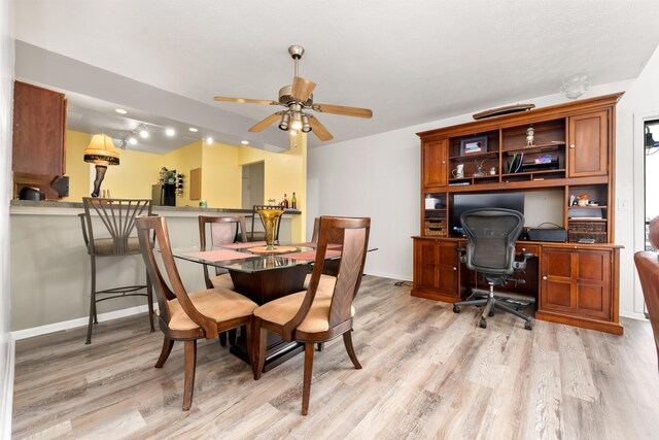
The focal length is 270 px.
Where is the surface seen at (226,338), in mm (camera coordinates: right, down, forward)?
(-805, 921, 2135)

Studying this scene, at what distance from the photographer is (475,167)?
366 cm

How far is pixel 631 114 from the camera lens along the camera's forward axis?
9.29 ft

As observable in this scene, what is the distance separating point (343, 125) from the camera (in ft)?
14.5

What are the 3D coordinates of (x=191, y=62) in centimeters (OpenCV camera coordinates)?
(-132, -150, 262)

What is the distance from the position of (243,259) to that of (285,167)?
3.38 metres

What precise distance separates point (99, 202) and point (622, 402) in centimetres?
369

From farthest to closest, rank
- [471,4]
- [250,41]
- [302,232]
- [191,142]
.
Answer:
1. [191,142]
2. [302,232]
3. [250,41]
4. [471,4]

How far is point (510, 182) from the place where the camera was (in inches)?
123

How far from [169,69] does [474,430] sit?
3685 millimetres

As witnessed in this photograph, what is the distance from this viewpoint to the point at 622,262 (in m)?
2.88

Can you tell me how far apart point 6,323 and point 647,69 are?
18.4ft

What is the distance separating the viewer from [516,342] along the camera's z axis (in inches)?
87.7

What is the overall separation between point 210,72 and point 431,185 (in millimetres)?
2901

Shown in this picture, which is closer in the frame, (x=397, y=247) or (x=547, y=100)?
(x=547, y=100)

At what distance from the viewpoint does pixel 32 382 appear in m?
1.62

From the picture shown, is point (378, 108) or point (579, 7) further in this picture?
point (378, 108)

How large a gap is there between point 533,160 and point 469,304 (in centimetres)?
185

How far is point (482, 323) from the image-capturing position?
2.52 meters

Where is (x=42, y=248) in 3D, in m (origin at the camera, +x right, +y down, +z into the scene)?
(-2.39, 0.24, 2.29)

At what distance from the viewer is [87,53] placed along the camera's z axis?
2.47 m

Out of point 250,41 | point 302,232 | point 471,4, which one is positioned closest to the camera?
point 471,4

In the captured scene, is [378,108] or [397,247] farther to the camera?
[397,247]
